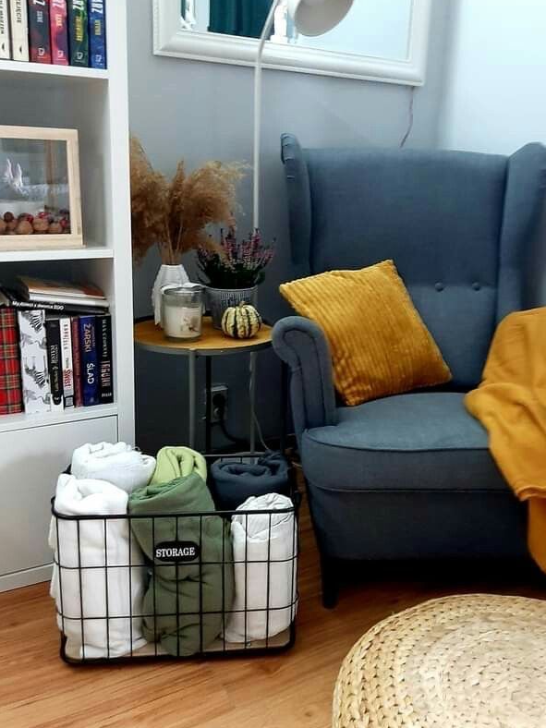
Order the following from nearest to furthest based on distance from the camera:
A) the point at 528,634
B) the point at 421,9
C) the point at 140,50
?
the point at 528,634, the point at 140,50, the point at 421,9

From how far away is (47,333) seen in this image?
153cm

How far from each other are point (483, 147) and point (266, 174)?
0.71 metres

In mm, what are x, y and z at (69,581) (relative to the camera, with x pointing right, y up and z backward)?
(-392, -420, -1359)

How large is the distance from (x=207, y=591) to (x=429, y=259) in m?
1.13

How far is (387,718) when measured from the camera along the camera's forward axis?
3.44 feet

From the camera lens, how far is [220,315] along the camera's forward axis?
1.78 m

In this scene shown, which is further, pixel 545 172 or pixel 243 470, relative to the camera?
pixel 545 172

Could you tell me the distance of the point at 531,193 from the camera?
190 cm

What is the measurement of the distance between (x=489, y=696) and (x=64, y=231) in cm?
121

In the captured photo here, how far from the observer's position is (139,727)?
4.14ft

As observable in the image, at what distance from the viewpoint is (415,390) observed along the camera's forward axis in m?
1.85

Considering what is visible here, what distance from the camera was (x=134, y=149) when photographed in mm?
1676

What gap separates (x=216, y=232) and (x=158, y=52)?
1.65ft

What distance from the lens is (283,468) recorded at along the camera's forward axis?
156cm

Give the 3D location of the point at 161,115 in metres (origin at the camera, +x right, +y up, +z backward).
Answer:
(-0.31, 0.69, -1.93)

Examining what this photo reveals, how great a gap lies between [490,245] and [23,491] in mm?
1404

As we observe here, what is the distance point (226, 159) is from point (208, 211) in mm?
398

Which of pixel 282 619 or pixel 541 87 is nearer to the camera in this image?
pixel 282 619

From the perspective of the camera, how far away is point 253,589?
141 cm

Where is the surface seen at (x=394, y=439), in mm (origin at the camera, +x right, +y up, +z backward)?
(252, -156, -1447)

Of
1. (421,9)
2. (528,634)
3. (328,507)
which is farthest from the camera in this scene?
(421,9)

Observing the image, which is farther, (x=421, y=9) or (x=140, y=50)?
(x=421, y=9)
